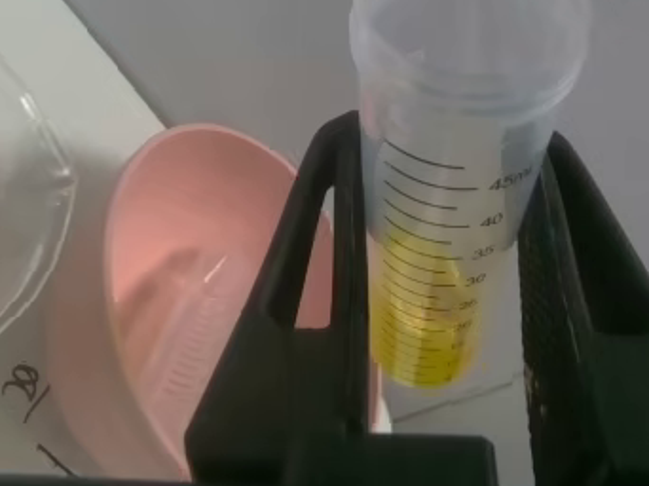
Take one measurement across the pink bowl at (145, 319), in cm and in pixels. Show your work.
True span ≈ 12.4 cm
Edge pixels: (92, 454), (210, 125)
Apparent span = sqrt((210 - 92)^2 + (454 - 125)^2) = 350 px
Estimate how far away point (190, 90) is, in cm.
32.8
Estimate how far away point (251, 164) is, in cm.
27.6
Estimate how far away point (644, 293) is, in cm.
8.2
